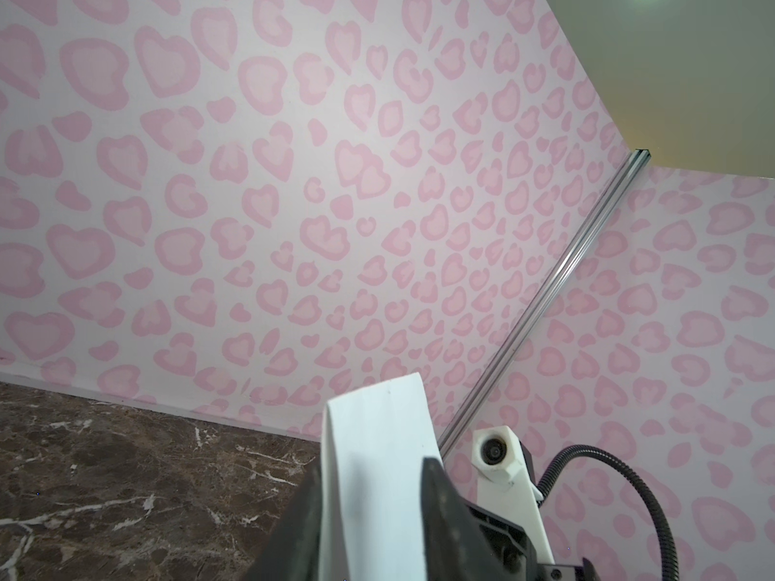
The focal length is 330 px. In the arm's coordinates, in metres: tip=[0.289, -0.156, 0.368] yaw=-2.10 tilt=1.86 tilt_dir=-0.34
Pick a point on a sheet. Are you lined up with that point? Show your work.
Sheet: at (378, 452)
Going straight down, the gripper lands at: (355, 501)
Gap right in the image ≈ 0.003 m
Gap up in the image ≈ 0.013 m
Image right, in the arm's axes = (cos(yaw), sin(yaw)) = (cos(-2.10), sin(-2.10)) = (-0.505, -0.863)
Image up, in the arm's axes = (-sin(yaw), cos(yaw)) = (0.863, -0.505)
Move = gap right × image right + gap up × image up = 0.003 × (-0.505, -0.863) + 0.013 × (0.863, -0.505) = (0.010, -0.009) m
New position = tip + move = (0.289, -0.156) + (0.010, -0.009) = (0.299, -0.165) m
Distance to move = √(0.010² + (-0.009)²) = 0.013 m
Lined up (within 0.02 m)? 0.013 < 0.02, so yes
